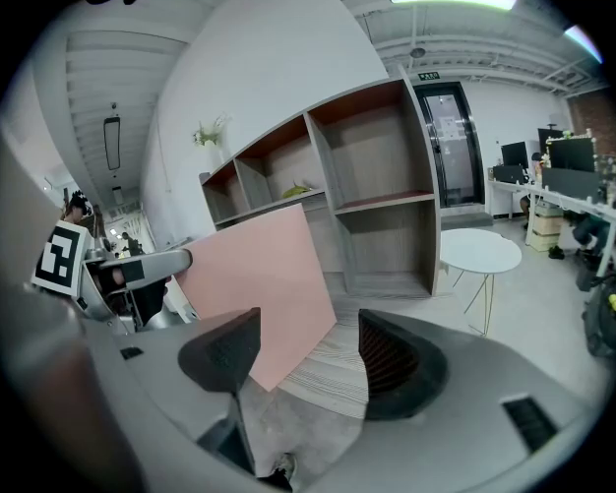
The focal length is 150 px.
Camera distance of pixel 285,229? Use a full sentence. From where the picture was taken, pixel 285,229 is about 0.261 metres away.
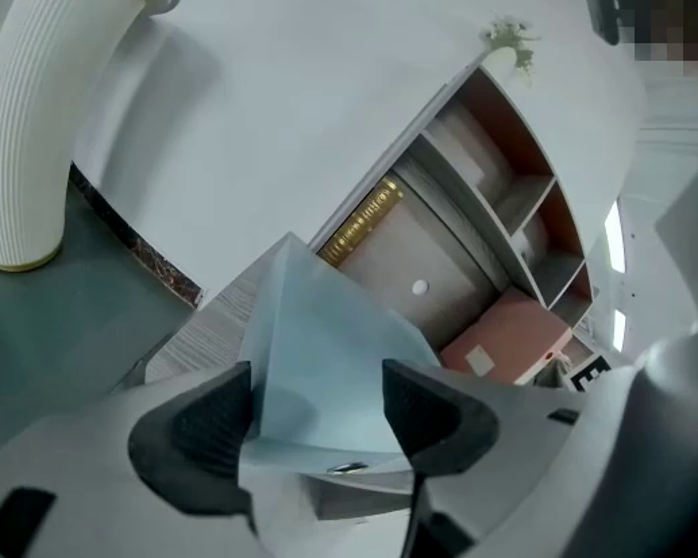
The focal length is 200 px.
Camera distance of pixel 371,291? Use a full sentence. From where the picture was taken, pixel 371,291 is about 0.575 metres away.
